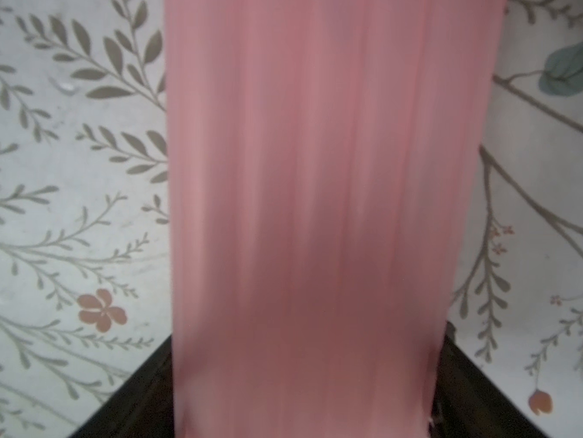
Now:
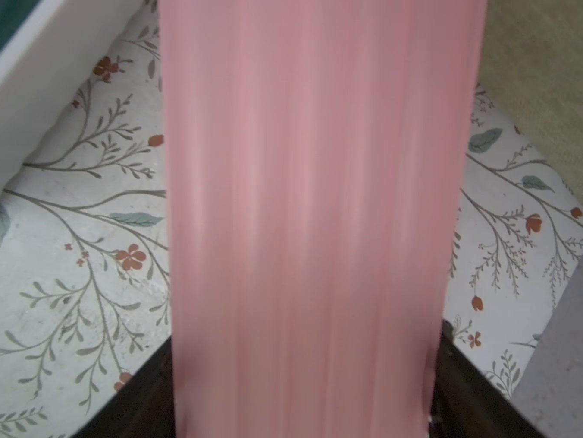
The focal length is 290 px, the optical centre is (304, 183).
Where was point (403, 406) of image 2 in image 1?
moved
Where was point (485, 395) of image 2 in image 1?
on the gripper
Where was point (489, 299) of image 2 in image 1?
[567, 393]
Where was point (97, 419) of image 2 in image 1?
on the gripper
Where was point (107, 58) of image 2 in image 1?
out of view
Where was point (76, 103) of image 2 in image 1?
out of view
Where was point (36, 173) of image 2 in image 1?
out of view
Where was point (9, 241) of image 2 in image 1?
out of view
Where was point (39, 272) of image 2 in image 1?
out of view
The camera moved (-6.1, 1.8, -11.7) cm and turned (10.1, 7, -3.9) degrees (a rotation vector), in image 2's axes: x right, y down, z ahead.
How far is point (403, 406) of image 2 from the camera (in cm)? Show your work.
Same point in image 1: it moved, so can't triangulate
Depth: about 8.5 cm
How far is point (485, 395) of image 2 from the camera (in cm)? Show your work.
Same point in image 1: it moves with the camera, so can't triangulate
Depth: about 6.6 cm
